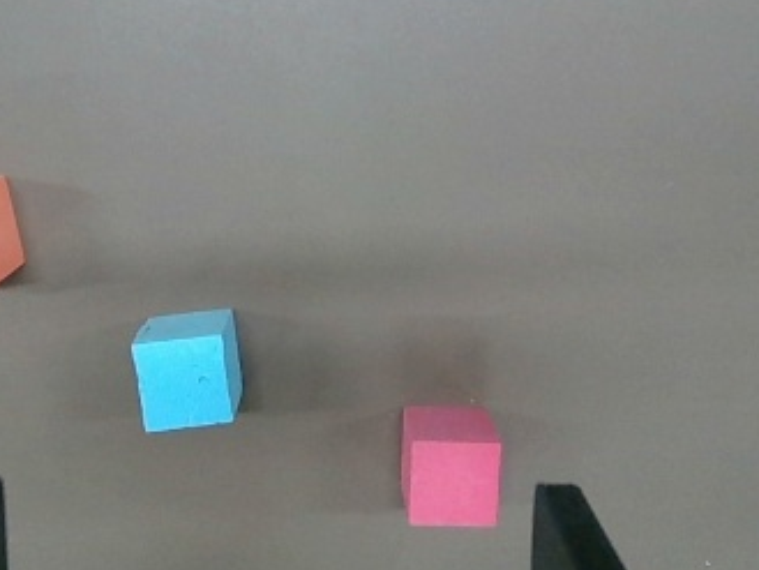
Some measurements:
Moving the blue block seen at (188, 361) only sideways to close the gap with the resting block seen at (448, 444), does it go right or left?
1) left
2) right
2

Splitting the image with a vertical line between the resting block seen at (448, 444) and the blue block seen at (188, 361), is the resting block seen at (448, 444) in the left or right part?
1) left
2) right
2

